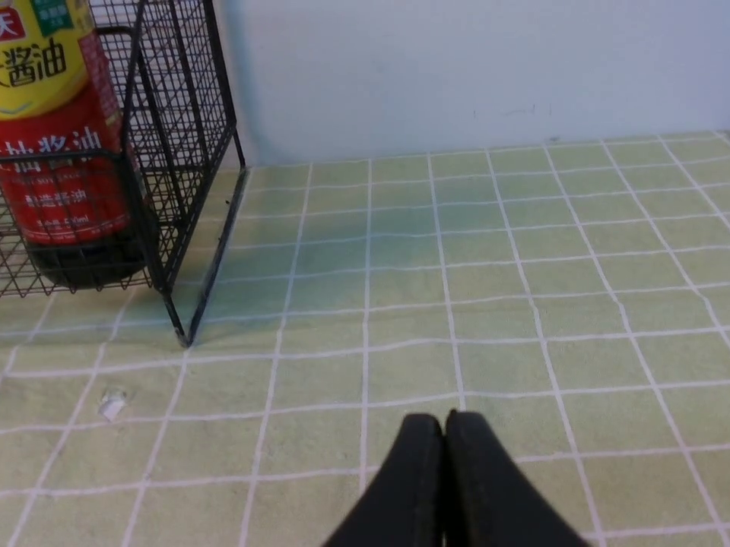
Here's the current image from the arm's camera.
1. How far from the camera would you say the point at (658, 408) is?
~32.5 cm
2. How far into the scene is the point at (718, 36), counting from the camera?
~51.9 cm
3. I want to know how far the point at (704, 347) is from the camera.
~35.6 cm
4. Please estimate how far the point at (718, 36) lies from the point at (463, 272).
~29.1 cm
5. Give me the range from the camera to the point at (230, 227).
~50.9 cm
